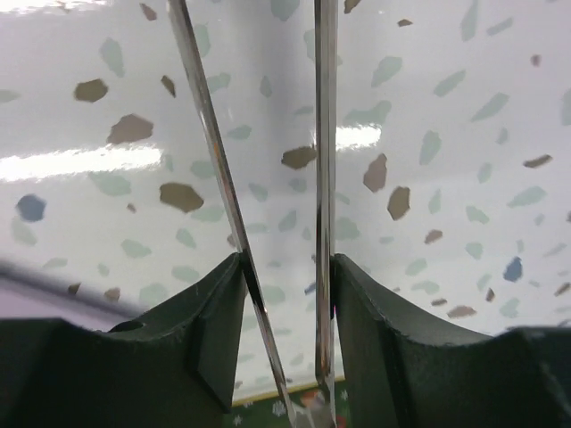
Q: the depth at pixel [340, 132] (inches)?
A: Approximately 6.4 in.
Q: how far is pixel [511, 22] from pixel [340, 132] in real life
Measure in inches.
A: Just about 3.3 in.
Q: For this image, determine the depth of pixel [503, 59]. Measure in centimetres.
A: Approximately 15.2 cm.
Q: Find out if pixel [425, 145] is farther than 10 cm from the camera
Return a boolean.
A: true
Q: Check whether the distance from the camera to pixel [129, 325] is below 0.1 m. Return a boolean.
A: true
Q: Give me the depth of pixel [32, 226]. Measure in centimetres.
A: It's about 17.0 cm away.
